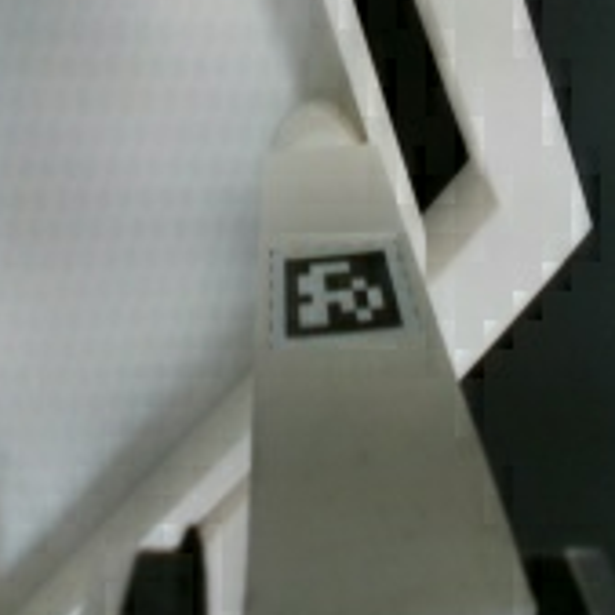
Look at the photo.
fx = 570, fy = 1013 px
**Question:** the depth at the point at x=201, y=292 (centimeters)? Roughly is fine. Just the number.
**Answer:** 19

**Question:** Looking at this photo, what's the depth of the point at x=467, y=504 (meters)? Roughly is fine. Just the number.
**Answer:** 0.07

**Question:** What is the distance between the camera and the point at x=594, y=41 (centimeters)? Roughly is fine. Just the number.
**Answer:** 18

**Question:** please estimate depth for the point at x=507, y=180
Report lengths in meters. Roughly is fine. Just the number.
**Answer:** 0.16

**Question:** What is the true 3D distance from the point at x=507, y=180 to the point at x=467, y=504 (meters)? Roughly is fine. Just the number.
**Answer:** 0.10

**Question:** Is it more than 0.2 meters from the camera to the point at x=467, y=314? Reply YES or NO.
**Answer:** NO

